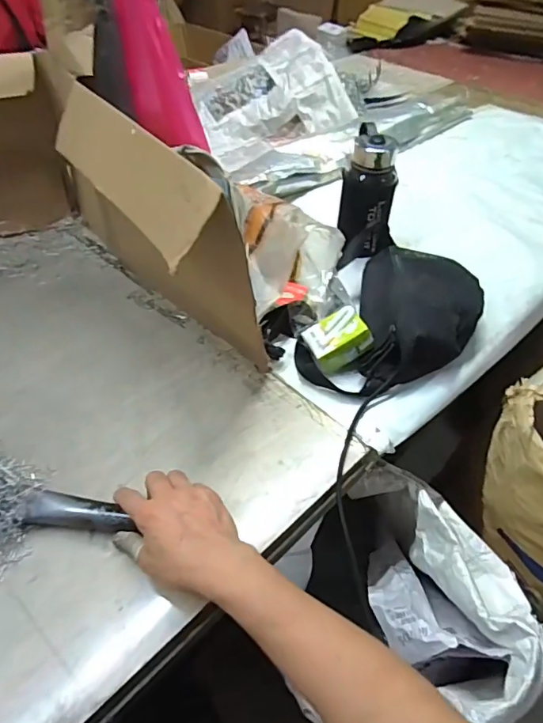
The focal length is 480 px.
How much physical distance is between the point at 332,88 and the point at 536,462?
94.8 cm

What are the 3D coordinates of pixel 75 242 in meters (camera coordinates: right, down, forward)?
(-0.347, -0.211, 0.859)

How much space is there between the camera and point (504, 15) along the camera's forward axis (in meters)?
1.632

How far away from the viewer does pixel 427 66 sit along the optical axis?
5.440 feet

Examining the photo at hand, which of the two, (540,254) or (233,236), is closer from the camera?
(233,236)

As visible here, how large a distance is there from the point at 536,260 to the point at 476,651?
0.613m

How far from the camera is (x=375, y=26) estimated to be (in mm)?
1730

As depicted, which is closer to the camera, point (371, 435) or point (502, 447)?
point (371, 435)

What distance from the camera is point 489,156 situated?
3.746 ft

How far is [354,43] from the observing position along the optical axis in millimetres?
1755

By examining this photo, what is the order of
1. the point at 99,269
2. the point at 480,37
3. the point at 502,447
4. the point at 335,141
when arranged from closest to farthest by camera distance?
the point at 502,447
the point at 99,269
the point at 335,141
the point at 480,37

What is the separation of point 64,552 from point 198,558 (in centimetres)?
15.5

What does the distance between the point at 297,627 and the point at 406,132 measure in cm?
109.1

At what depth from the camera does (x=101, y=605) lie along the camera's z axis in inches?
16.93

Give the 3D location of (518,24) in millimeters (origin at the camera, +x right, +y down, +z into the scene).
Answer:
(817, -1118, 1606)

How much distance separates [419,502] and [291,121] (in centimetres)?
92.8

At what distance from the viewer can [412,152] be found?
1.136 meters

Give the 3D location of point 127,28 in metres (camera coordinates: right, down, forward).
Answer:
(-0.205, -0.474, 0.690)

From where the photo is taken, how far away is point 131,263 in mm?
797

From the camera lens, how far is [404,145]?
3.737ft

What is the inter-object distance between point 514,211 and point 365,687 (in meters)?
0.885

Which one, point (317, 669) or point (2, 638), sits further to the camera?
point (2, 638)

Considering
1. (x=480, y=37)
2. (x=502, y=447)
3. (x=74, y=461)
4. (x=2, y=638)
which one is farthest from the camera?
(x=480, y=37)
